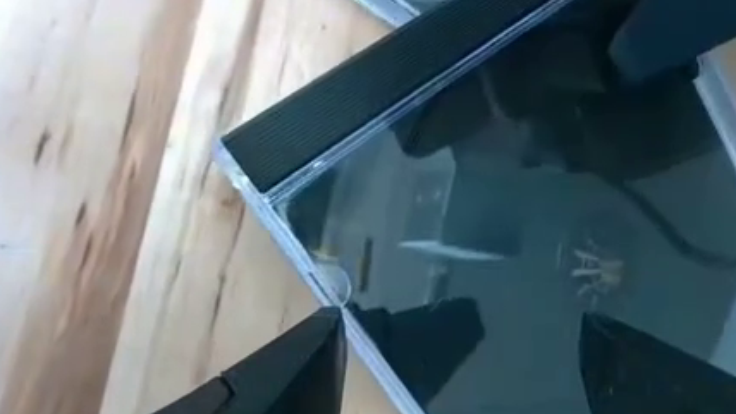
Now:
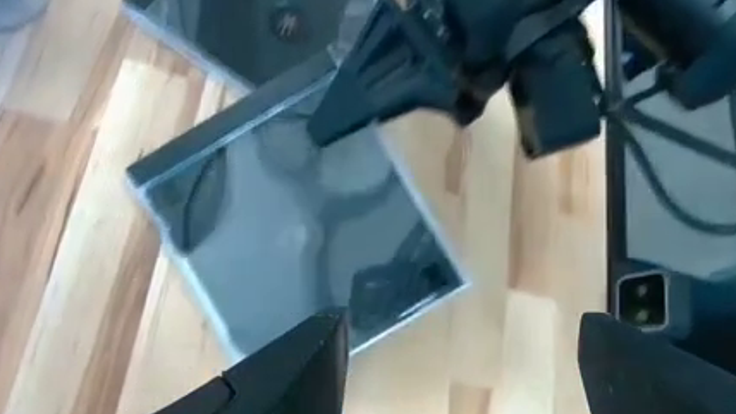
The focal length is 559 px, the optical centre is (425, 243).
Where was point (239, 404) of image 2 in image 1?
on the gripper
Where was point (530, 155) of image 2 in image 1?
moved
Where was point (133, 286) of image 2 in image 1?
out of view
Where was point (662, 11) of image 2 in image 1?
moved
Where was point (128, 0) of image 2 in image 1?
out of view
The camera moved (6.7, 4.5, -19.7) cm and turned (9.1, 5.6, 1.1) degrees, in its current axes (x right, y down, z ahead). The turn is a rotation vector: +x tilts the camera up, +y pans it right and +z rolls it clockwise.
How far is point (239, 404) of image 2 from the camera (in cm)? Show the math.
Match in image 1: it moves with the camera, so can't triangulate
Depth by eye ≈ 6.6 cm
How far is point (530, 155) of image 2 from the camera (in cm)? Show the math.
Match in image 1: it moved, so can't triangulate
Depth by eye ≈ 28.7 cm
